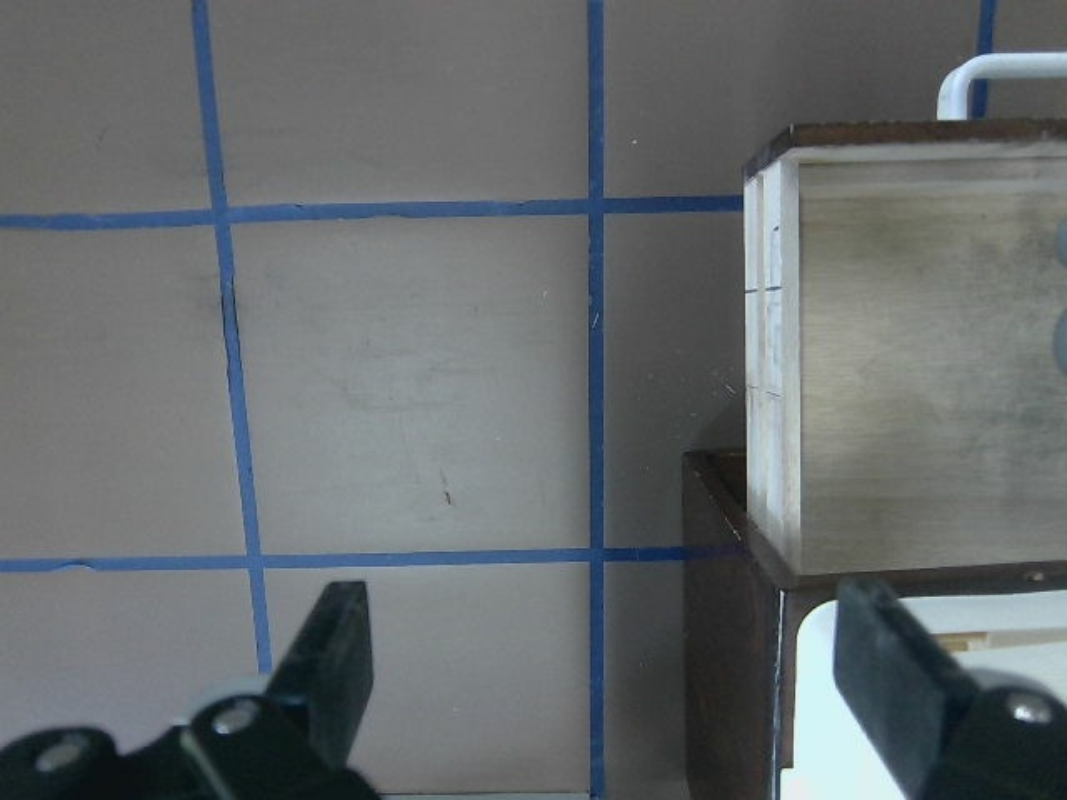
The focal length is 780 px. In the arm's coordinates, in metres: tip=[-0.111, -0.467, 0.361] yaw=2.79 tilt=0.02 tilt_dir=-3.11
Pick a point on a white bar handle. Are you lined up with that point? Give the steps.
White bar handle: pixel (997, 65)
Going straight down, the gripper lands at: (565, 350)
Gap right in the picture ≈ 0.191 m
Gap up in the picture ≈ 0.144 m
Picture right, in the arm's axes = (cos(yaw), sin(yaw)) = (cos(2.79), sin(2.79)) = (-0.939, 0.344)
Picture up, in the arm's axes = (-sin(yaw), cos(yaw)) = (-0.344, -0.939)
Move = gap right × picture right + gap up × picture up = 0.191 × (-0.939, 0.344) + 0.144 × (-0.344, -0.939) = (-0.229, -0.070) m
Target = tip + move = (-0.111, -0.467) + (-0.229, -0.070) = (-0.340, -0.537) m
Distance to move = √((-0.229)² + (-0.070)²) = 0.239 m
Lined up (within 0.02 m)? 0.239 ≥ 0.02, so no
